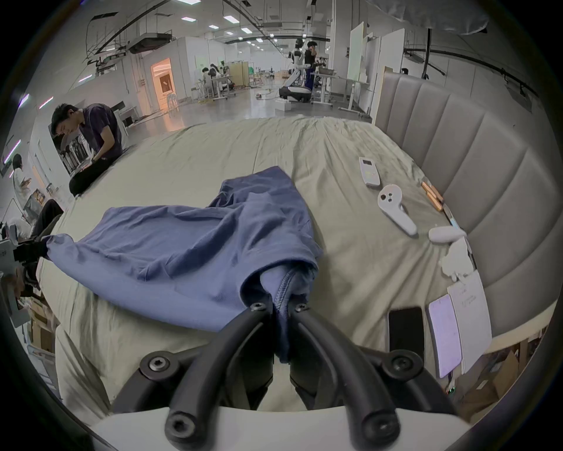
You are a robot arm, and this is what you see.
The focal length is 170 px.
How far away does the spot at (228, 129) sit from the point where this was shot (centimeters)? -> 66.7 centimetres
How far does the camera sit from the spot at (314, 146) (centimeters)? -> 52.4 centimetres
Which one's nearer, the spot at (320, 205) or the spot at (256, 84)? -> the spot at (320, 205)
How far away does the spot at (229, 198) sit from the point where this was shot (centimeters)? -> 34.5 centimetres
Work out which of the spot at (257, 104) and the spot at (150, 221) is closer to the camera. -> the spot at (150, 221)
